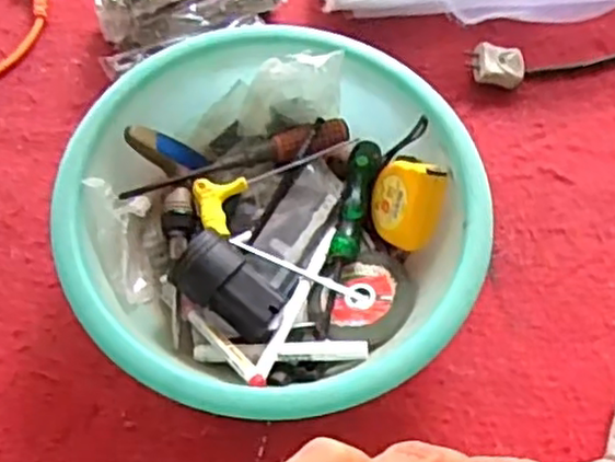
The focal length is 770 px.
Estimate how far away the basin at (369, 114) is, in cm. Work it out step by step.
Edges: (50, 222), (492, 222)
True size parallel to the image plane ≈ 35.5 cm
Apparent size = 492 − 50 = 442 px
Distance = focal length × true size / apparent size = 770 × 35.5 / 442 = 61.8 cm
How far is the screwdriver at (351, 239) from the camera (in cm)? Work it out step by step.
Edges: (370, 141), (320, 337)
True size parallel to the image plane ≈ 16.9 cm
Apparent size = √((370 − 320)² + (337 − 141)²) = 202 px
Distance = focal length × true size / apparent size = 770 × 16.9 / 202 = 64.4 cm
